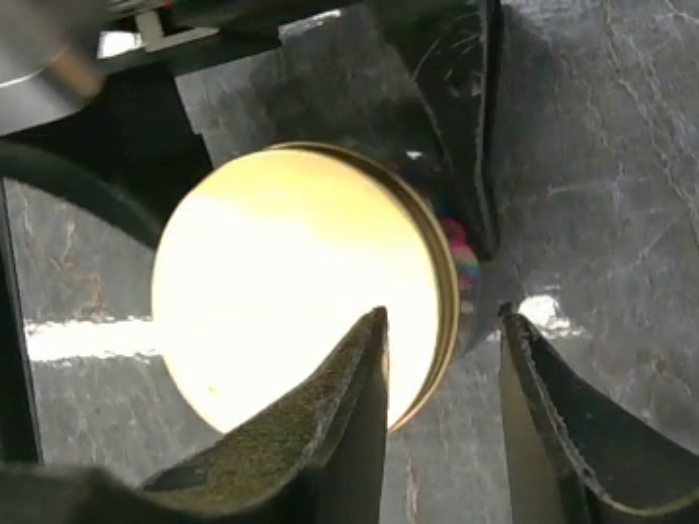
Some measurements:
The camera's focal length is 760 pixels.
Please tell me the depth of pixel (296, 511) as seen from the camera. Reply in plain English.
In camera coordinates, pixel (296, 511) has a depth of 0.07m.

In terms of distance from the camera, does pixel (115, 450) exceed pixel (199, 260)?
yes

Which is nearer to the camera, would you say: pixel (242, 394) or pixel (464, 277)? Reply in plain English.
Of pixel (242, 394) and pixel (464, 277), nearest the camera position is pixel (242, 394).

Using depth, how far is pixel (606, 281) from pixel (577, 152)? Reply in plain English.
The real-world distance between pixel (606, 281) and pixel (577, 152) is approximately 0.04m.

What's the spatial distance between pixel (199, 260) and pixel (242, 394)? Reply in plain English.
The distance of pixel (199, 260) from pixel (242, 394) is about 0.04m.

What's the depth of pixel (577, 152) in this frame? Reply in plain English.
In this image, the depth of pixel (577, 152) is roughly 0.23m.

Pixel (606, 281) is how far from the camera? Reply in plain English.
The estimated depth of pixel (606, 281) from the camera is 0.24m.

